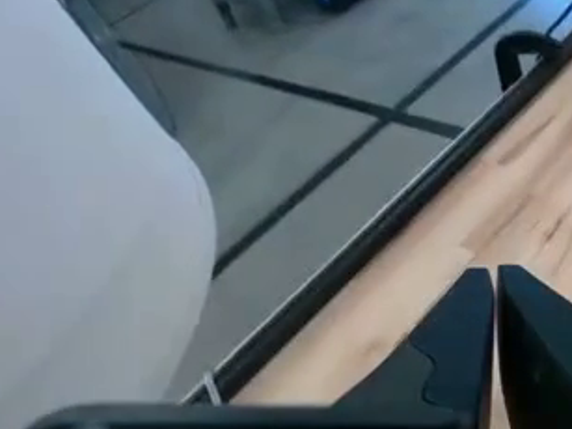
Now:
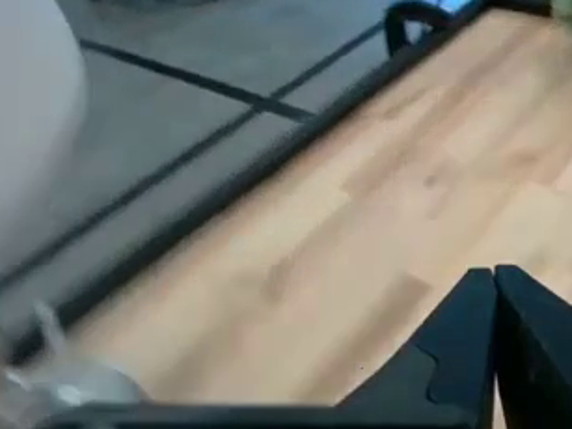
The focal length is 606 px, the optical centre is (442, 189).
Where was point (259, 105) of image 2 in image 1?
[385, 117]
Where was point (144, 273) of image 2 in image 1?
[286, 339]
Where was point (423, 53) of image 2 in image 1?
[536, 89]
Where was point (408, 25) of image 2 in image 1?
[520, 57]
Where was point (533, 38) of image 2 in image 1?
out of view
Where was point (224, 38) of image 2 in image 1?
[348, 52]
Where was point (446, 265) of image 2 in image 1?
hidden
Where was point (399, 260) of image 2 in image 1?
hidden
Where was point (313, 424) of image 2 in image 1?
on the gripper
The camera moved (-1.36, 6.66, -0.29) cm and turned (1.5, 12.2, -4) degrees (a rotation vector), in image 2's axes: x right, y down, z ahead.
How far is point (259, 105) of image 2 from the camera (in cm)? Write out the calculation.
Same point in image 1: (385, 117)
Lens distortion: small
With the camera's turn undone = (385, 117) rotated by (-1.5, -12.2, 4) degrees = (255, 122)
Shift in y = 122 - 105 = 17 px
Pixels from centre = 122 - 189 = -67 px
Depth = (focal length * move down - pixels from centre * move ahead) / shift = (606 * 6.66 - (-67) * (-0.29)) / 17 = (4035.96 - 19.43) / 17 = 4016.53 / 17 = 236.3 cm
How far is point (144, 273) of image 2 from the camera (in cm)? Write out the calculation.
Same point in image 1: (286, 339)
Lens distortion: small
With the camera's turn undone = (286, 339) rotated by (-1.5, -12.2, 4) degrees = (124, 353)
Shift in y = 353 - 273 = 80 px
Pixels from centre = 353 - 189 = 164 px
Depth = (focal length * move down - pixels from centre * move ahead) / shift = (606 * 6.66 - 164 * (-0.29)) / 80 = (4035.96 - (-47.56)) / 80 = 4083.52 / 80 = 51.0 cm
